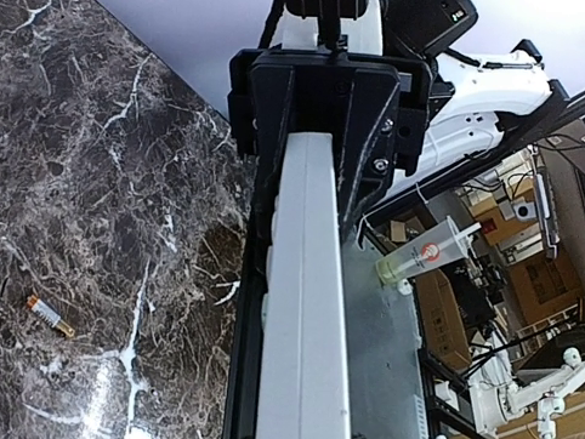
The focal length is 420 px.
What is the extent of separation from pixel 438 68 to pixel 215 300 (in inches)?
12.41

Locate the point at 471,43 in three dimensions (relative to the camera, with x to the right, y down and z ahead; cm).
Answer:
(28.7, -28.6, 58.9)

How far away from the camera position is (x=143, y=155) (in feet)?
1.44

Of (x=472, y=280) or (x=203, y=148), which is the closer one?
(x=203, y=148)

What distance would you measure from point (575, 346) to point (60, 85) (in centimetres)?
292.7

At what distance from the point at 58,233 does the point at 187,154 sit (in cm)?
22.8

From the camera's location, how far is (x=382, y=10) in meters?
0.24

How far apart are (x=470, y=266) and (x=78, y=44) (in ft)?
11.97

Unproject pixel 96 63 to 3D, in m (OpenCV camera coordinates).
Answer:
(-0.233, -0.187, 0.436)

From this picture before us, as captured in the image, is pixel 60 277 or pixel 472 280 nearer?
pixel 60 277

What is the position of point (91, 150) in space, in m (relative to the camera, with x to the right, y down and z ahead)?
(-0.199, -0.069, 0.378)

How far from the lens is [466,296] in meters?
3.21

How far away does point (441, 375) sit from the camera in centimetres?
83.2

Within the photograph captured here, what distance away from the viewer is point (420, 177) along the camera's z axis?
0.77 meters

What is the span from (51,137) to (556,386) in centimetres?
109.7

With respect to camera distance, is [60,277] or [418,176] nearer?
[60,277]

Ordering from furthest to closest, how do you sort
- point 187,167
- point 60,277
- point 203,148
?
1. point 203,148
2. point 187,167
3. point 60,277

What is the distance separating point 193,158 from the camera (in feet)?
1.69

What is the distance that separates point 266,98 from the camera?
0.559ft

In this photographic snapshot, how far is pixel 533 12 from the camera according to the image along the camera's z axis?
0.54m

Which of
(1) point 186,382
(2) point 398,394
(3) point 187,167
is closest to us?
(1) point 186,382

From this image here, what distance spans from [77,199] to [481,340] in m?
3.90

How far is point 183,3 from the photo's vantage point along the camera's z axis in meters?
0.55
